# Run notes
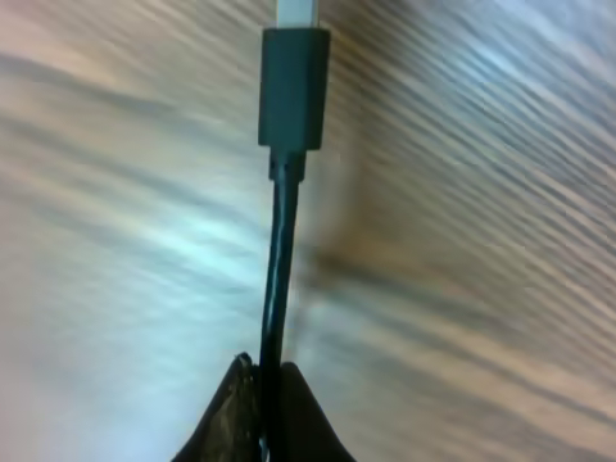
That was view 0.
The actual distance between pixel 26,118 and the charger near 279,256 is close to 9 centimeters.
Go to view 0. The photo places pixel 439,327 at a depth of 12 centimeters.
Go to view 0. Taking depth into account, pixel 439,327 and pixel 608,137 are 6 centimeters apart.
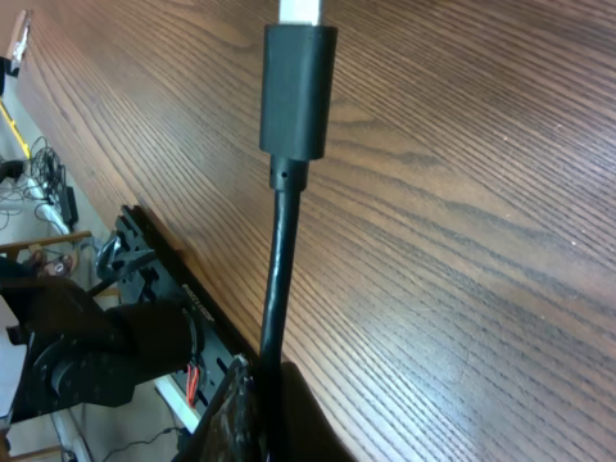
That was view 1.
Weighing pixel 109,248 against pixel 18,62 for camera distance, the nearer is pixel 109,248.
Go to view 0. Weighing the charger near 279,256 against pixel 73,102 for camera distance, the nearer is the charger near 279,256.
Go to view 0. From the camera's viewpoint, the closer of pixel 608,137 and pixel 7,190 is pixel 608,137.
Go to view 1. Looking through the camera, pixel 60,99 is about 54 centimeters away.
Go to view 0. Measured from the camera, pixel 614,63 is 9 centimeters away.
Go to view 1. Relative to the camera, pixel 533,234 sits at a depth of 23 centimeters.
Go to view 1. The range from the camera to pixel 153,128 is 42 centimeters.
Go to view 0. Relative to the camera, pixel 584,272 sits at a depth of 11 centimeters.
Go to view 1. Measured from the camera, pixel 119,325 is 29 centimeters away.
